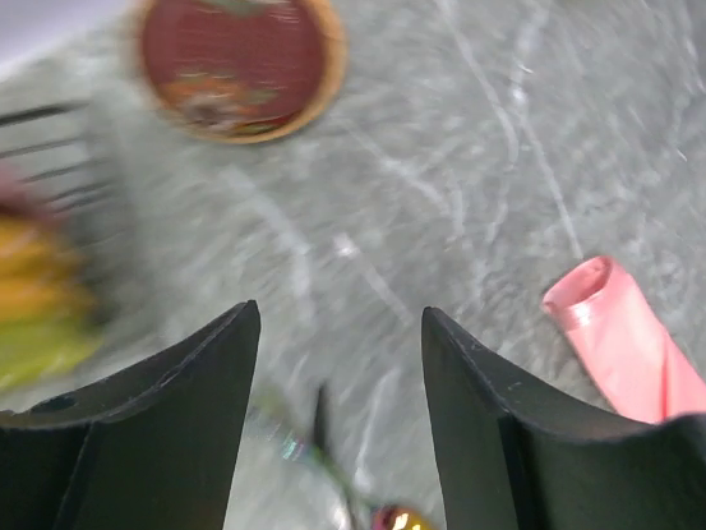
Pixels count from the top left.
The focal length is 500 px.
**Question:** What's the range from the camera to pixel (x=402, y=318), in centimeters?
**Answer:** 43.0

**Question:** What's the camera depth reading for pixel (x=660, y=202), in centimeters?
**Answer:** 49.1

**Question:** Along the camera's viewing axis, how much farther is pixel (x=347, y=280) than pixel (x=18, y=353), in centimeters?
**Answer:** 12.5

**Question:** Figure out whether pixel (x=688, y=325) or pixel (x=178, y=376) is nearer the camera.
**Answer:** pixel (x=178, y=376)

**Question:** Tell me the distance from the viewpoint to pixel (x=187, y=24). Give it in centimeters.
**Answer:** 41.7

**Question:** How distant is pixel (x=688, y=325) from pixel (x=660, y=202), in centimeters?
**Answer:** 12.3

